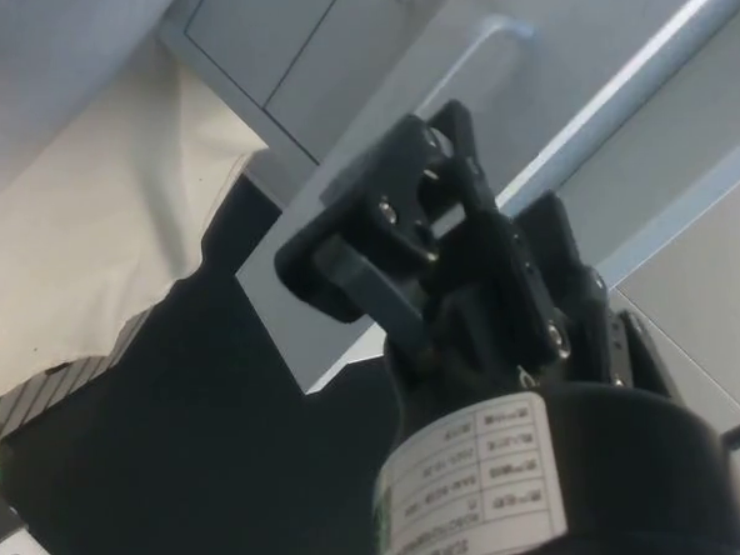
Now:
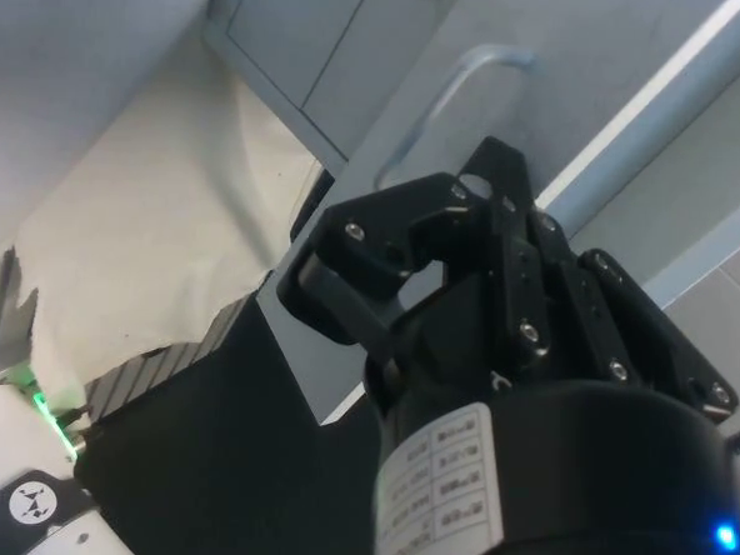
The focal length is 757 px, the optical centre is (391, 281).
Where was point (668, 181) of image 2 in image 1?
[620, 174]
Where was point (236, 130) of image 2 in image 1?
[175, 132]
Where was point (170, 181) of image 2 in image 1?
[105, 183]
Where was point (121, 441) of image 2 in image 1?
[18, 466]
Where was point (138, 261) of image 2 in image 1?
[60, 268]
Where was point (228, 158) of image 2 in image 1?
[163, 160]
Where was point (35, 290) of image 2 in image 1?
out of view
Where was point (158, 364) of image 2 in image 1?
[58, 381]
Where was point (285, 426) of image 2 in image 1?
[192, 441]
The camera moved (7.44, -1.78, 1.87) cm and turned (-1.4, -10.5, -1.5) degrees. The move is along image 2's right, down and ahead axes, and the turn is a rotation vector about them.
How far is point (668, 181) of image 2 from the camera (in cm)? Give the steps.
In image 1: (620, 174)
Lens distortion: small
Without the rotation = (620, 174) rotated by (1.4, 10.5, 1.5) degrees = (787, 154)
Shift in x = 787 - 668 = 119 px
Pixels from centre = 787 - 391 = 396 px
Depth = (focal length · move right - pixels from centre · move ahead) / shift = (757 · 7.44 - 396 · 1.87) / 119 = (5632.08 - 740.52) / 119 = 4891.56 / 119 = 41.1 cm
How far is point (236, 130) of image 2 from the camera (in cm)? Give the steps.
In image 1: (175, 132)
Lens distortion: small
Without the rotation = (175, 132) rotated by (1.4, 10.5, 1.5) degrees = (322, 114)
Shift in x = 322 - 236 = 86 px
Pixels from centre = 322 - 391 = -69 px
Depth = (focal length · move right - pixels from centre · move ahead) / shift = (757 · 7.44 - (-69) · 1.87) / 86 = (5632.08 - (-129.03)) / 86 = 5761.11 / 86 = 67.0 cm
